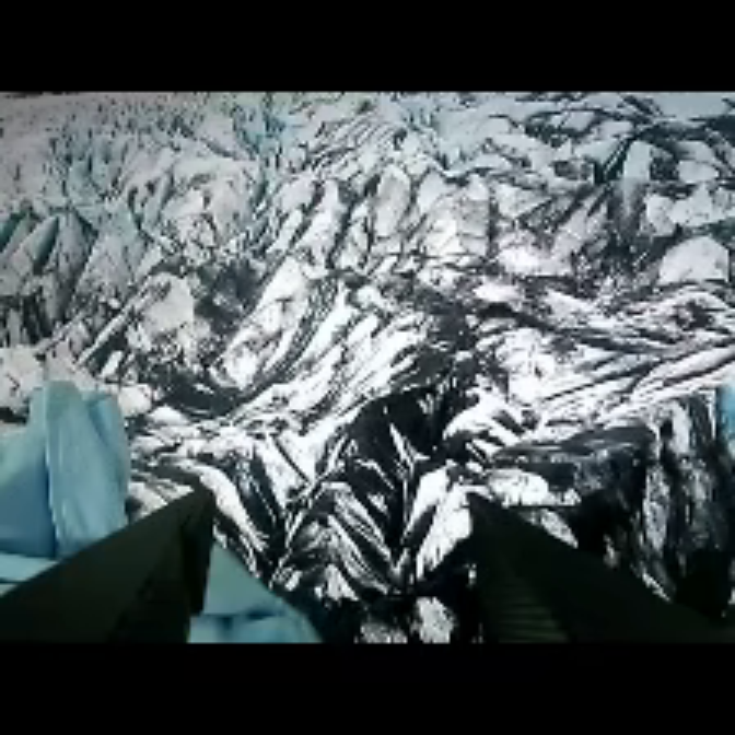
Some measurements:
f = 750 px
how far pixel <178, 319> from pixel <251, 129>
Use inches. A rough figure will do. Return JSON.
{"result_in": 7}
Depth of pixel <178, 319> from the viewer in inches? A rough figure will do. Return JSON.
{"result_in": 24}
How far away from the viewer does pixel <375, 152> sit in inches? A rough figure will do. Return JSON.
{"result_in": 24}
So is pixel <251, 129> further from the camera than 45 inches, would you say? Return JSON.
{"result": false}
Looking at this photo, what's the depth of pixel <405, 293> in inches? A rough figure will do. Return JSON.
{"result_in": 23}
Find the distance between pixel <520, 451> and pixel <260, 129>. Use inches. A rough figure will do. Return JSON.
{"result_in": 13}
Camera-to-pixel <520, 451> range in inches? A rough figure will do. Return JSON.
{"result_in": 21}
